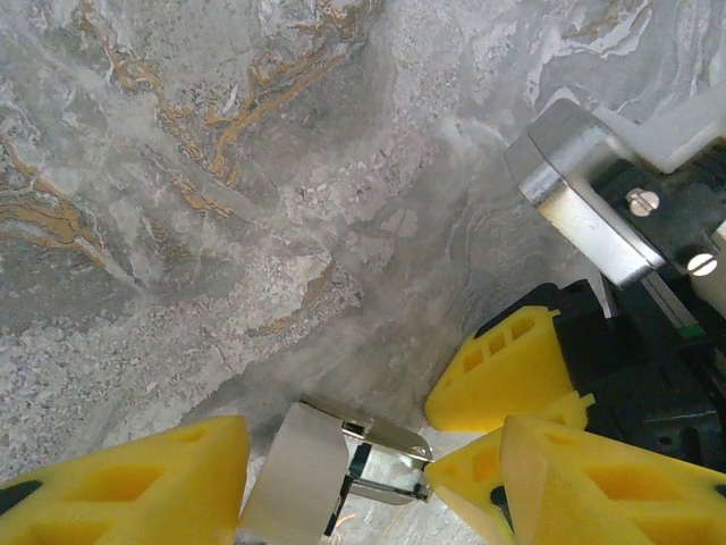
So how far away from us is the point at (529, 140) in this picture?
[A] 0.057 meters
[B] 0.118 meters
B
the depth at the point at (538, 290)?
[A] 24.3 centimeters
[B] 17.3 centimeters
B
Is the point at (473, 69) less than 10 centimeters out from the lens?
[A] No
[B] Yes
A
